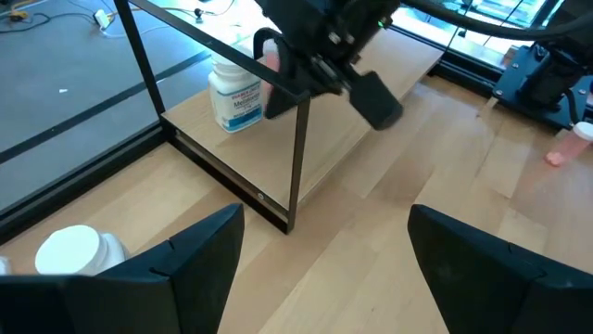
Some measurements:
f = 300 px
Pushing the pink bottle near (573, 144) over toward the white bottle near (235, 86): left or right, camera view? Left.
Supposing the image were spun a quarter turn four times, would the white bottle near (235, 86) lie to the right or left of the pink bottle near (573, 144)? Left.
Viewing this photo on a small screen that starts at the top and scrolls down, which of the white bottle near (235, 86) or the pink bottle near (573, 144) comes into view first? The white bottle.
